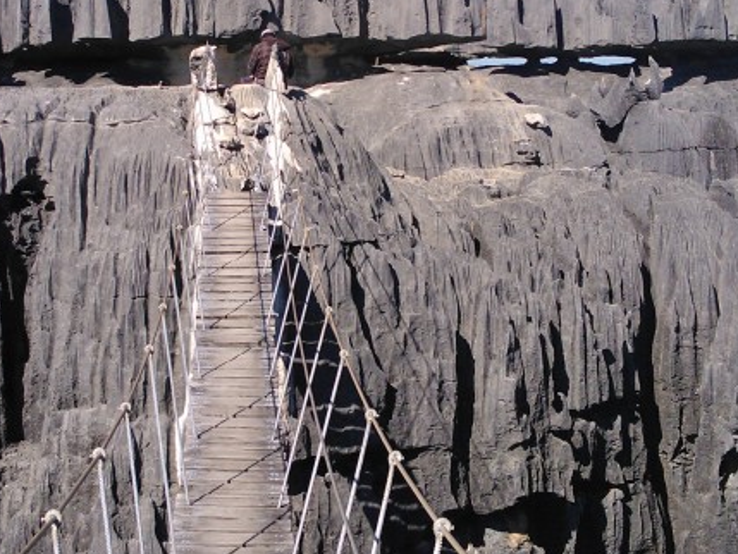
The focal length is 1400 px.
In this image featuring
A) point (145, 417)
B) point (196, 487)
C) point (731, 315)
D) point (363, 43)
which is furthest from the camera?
point (363, 43)

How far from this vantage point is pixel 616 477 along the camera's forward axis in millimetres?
21209

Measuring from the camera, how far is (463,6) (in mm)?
27177

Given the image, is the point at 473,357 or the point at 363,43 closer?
the point at 473,357

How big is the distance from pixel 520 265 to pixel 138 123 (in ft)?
20.2

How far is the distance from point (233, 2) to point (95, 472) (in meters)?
10.2

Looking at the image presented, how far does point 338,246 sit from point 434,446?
117 inches

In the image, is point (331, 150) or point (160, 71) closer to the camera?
point (331, 150)

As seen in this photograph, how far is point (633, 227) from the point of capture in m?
23.4

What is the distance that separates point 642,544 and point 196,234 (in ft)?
33.8

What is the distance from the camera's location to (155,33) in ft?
77.2

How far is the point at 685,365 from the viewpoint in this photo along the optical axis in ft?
74.3

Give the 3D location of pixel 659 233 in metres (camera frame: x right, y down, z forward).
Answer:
(4.72, -0.72, 23.27)

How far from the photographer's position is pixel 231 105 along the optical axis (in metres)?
19.6

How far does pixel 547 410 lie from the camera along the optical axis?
20426 mm

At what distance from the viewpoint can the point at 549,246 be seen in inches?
872

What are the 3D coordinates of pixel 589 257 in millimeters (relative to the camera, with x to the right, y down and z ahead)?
(3433, -313, 22296)

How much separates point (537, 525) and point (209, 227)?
826 cm

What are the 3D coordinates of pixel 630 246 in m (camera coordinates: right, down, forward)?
(4.13, -0.48, 22.65)

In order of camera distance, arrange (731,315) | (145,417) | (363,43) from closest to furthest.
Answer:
(145,417), (731,315), (363,43)

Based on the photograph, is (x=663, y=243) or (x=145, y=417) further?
(x=663, y=243)

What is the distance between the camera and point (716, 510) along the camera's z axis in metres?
22.1

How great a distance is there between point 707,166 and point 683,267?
490 cm
